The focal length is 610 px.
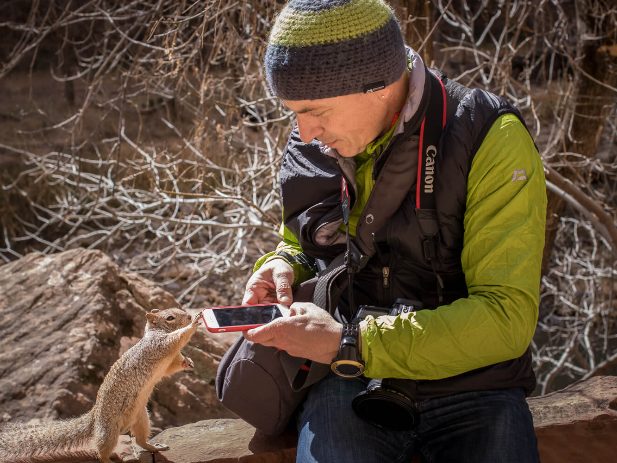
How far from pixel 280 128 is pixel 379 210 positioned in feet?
7.42

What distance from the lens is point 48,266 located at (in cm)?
342

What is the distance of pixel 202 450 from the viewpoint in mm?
2176

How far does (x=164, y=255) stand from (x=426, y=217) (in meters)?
5.57

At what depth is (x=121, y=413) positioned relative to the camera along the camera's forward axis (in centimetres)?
202

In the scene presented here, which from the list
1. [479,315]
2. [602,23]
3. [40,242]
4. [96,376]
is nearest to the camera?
[479,315]

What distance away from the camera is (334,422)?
1.81 metres

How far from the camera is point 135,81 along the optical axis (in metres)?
9.83

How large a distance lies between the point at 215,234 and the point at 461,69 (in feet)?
16.5

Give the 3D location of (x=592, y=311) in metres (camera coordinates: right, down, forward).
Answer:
(2.57, 0.72, 5.48)

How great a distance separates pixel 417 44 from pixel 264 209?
1.65 m

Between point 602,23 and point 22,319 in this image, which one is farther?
point 602,23

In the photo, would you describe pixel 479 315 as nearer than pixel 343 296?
Yes

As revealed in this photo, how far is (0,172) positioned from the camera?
302 inches

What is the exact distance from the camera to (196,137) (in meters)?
3.68

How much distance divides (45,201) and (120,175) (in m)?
0.95

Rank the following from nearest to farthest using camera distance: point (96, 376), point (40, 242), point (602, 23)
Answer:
1. point (96, 376)
2. point (602, 23)
3. point (40, 242)

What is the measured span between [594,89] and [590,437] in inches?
133

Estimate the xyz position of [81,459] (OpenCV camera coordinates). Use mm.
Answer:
(-795, 797, 2125)

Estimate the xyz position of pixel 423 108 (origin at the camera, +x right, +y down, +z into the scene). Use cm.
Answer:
(34, -37, 181)

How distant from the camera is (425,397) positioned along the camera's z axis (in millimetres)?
1836

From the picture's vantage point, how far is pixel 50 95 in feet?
33.2

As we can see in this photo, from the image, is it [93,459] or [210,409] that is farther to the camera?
[210,409]
